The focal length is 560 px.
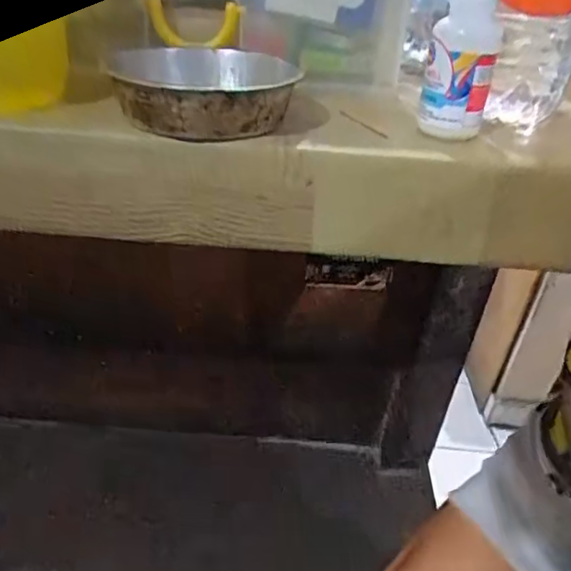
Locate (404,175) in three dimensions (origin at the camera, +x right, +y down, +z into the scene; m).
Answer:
(0.063, -0.058, 0.298)

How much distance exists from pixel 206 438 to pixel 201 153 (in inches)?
17.62

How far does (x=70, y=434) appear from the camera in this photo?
0.61 metres

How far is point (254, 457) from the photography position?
0.66 m

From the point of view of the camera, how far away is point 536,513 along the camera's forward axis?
1.069 feet

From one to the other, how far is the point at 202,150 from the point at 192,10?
13.7cm

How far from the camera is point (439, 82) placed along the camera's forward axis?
0.31m

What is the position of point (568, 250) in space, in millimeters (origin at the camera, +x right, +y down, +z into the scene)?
(159, -20, 317)

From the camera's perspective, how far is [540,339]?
1.55 metres

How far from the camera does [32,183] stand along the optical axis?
31.0cm

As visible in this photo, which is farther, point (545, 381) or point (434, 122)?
point (545, 381)

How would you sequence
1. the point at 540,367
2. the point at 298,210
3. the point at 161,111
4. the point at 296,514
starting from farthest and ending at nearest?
the point at 540,367
the point at 296,514
the point at 298,210
the point at 161,111

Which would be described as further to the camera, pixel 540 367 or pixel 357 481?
pixel 540 367

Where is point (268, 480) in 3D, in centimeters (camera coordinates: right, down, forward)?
(-1.9, 22.2, 64.1)

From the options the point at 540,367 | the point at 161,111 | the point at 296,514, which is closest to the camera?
the point at 161,111

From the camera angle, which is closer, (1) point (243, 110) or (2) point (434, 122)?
(1) point (243, 110)

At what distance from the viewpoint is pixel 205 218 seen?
317mm

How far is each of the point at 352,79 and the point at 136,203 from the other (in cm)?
17.8

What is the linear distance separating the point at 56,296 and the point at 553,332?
1.38m

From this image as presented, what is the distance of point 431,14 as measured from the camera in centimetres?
51.0

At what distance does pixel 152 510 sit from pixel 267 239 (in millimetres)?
399

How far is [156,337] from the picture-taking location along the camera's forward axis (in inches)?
24.39

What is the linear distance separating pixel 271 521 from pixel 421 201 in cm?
44.1
